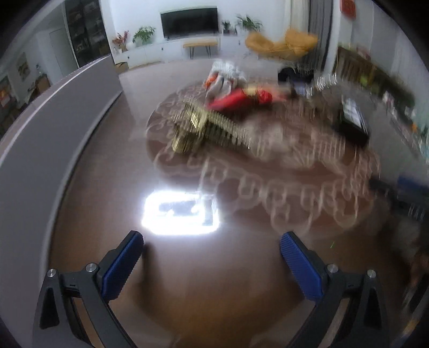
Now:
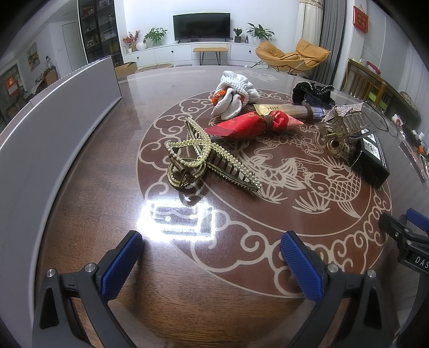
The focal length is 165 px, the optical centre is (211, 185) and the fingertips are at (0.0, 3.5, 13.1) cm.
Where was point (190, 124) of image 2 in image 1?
[188, 104]
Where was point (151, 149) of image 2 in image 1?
[155, 129]
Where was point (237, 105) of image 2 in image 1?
[227, 88]
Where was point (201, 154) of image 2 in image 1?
[199, 124]
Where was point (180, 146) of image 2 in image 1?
[180, 120]
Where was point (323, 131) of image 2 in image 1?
[305, 105]
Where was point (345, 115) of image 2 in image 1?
[323, 90]
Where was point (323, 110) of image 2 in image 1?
[305, 90]
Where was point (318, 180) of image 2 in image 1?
[302, 144]
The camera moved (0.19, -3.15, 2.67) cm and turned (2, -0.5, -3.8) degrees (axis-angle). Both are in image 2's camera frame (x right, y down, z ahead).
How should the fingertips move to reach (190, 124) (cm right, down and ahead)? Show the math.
Same point in image 1: (188, 104)
Lens distortion: too large to triangulate
Depth by eye ≈ 15.1 cm
Right of the camera ≈ -2.0 cm
Down from the camera ≈ -5.9 cm
Offset = (right, down, depth) − fingertips = (-2.0, -5.9, 15.1) − (0.0, 3.5, 13.1) = (-2.0, -9.4, 2.0) cm
Between the fingers? no
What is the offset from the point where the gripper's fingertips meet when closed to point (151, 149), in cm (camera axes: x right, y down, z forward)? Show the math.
Same point in image 1: (155, 129)
Lens distortion: too large to triangulate
Depth by eye ≈ 18.2 cm
Right of the camera ≈ -7.1 cm
Down from the camera ≈ -4.2 cm
Offset = (right, down, depth) − fingertips = (-7.1, -4.2, 18.2) − (0.0, 3.5, 13.1) = (-7.1, -7.7, 5.1) cm
Between the fingers? no
